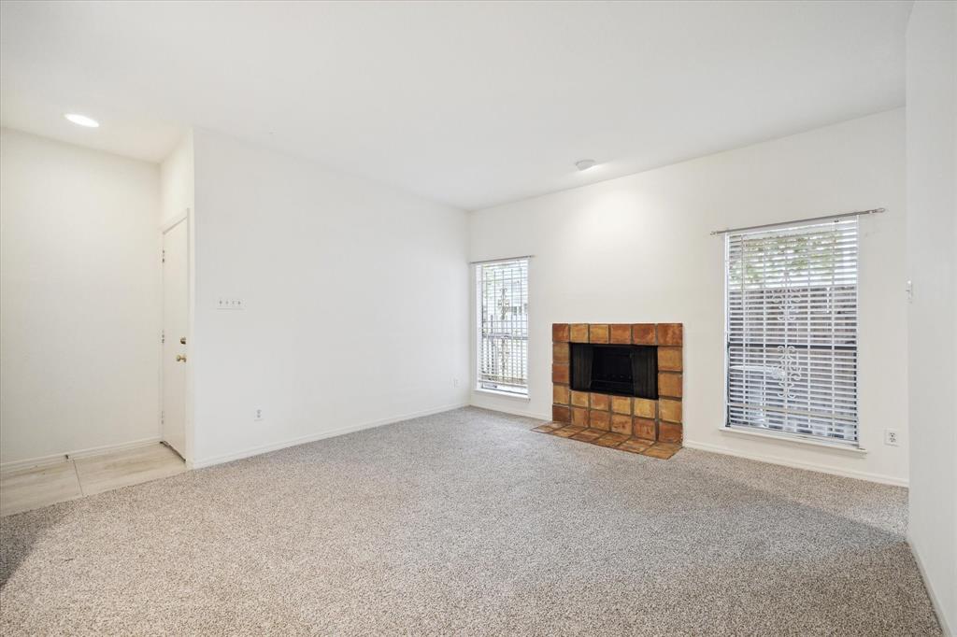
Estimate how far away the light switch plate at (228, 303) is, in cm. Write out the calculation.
Edge pixels: (216, 303), (244, 303)
True size: about 24.1 cm
Apparent size = 244 - 216 = 28 px
Focal length: about 430 px
Distance = focal length * true size / apparent size = 430 * 24.1 / 28 = 370.1 cm
